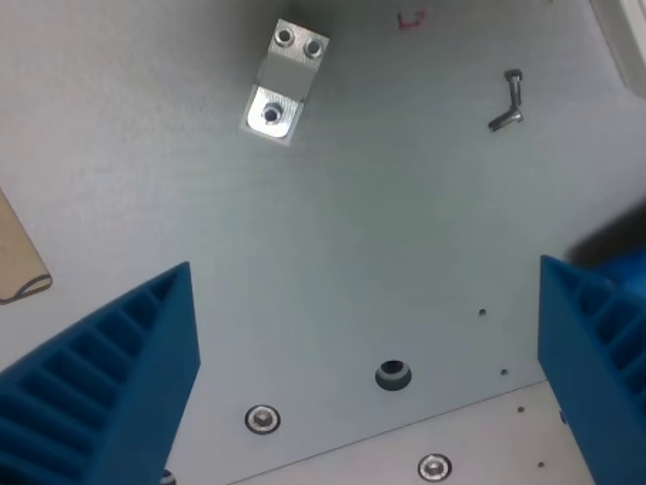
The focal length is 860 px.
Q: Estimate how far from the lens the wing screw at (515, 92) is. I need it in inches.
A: approx. 17.5in
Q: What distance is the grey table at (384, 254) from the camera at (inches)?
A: approx. 19.4in
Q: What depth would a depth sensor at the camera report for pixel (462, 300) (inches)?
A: approx. 19.9in
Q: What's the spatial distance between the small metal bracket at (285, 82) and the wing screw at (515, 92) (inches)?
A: approx. 4.8in
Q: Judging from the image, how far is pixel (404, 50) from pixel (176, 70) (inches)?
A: approx. 4.6in
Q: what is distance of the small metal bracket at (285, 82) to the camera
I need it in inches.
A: approx. 16.4in
